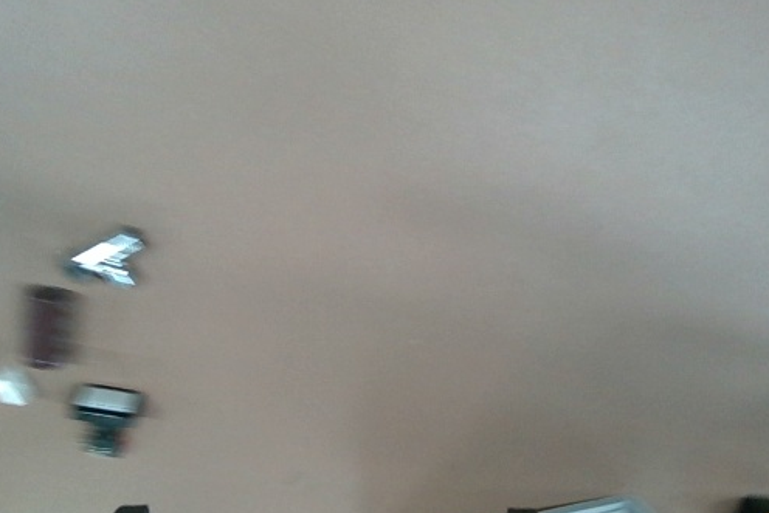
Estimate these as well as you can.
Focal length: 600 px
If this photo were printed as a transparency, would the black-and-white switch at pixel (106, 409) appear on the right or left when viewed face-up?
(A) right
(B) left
B
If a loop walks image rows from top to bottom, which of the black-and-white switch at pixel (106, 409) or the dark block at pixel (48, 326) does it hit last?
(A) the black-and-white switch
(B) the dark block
A
